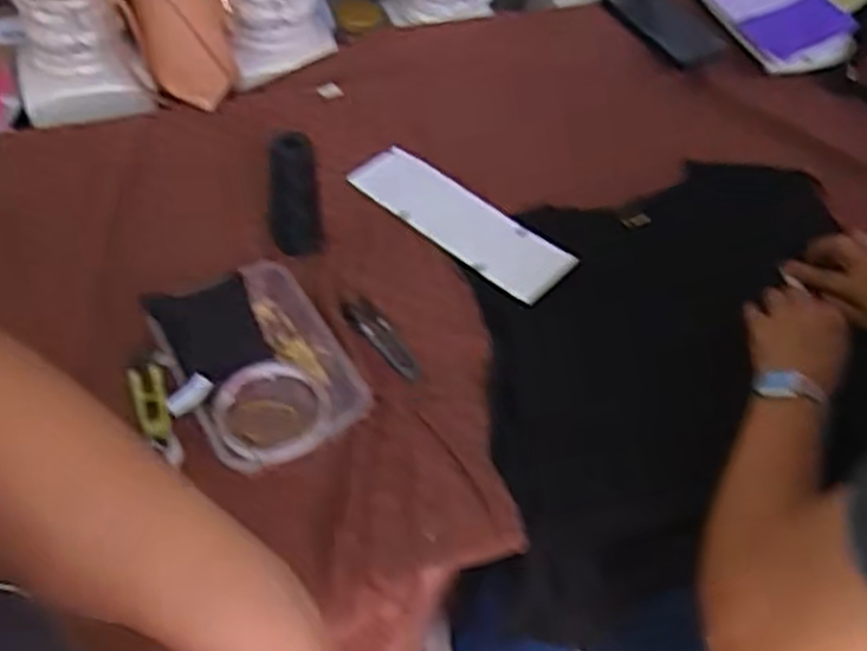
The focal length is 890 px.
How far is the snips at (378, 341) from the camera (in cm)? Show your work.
Edges: (345, 299), (418, 376)
Physical size ~ 8.8 cm
Size in pixels = sqrt((418 - 345)**2 + (376 - 299)**2) = 106 px
Distance from the camera = focal length * physical size / size in pixels = 890 * 8.8 / 106 = 73.9 cm
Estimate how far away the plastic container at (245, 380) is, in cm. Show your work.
Edges: (228, 276), (290, 464)
Physical size ~ 15.4 cm
Size in pixels = sqrt((290 - 228)**2 + (464 - 276)**2) = 198 px
Distance from the camera = focal length * physical size / size in pixels = 890 * 15.4 / 198 = 69.2 cm
